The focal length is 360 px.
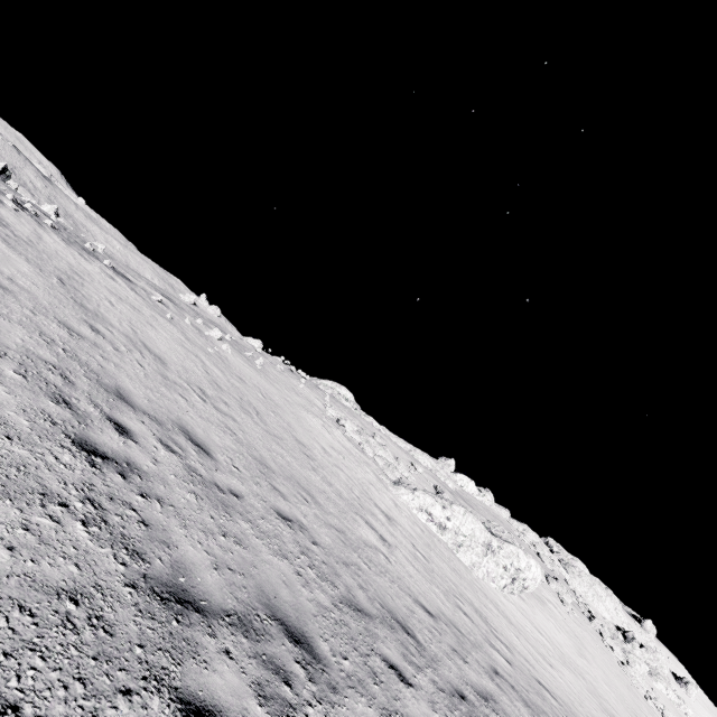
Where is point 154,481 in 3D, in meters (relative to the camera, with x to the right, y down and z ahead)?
(-2.86, 1.72, 5.02)

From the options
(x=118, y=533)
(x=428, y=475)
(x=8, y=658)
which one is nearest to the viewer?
(x=8, y=658)

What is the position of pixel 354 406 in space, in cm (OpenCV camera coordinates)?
(-43, 527, 3966)

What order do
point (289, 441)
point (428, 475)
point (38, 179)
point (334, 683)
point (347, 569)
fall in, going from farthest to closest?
1. point (38, 179)
2. point (428, 475)
3. point (289, 441)
4. point (347, 569)
5. point (334, 683)

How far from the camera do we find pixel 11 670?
2127 millimetres

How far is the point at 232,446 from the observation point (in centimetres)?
870

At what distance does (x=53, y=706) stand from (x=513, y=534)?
4810cm

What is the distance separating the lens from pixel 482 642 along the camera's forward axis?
37.2 ft

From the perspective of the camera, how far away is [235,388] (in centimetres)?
1384

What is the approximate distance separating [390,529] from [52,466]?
41.2ft

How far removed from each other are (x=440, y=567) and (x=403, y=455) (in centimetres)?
1546

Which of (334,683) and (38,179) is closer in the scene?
(334,683)

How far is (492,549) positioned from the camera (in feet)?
67.7

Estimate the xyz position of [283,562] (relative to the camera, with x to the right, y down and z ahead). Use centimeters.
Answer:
(-123, 338, 592)

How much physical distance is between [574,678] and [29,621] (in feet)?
83.7

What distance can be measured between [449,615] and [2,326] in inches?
513

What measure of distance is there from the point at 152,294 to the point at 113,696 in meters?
18.2

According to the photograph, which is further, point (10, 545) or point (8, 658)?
point (10, 545)

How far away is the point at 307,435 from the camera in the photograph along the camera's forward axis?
16156mm

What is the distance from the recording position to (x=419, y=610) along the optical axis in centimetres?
928

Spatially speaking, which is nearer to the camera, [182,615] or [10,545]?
[10,545]

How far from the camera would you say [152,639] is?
9.85 feet

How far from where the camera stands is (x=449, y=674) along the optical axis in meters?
7.34
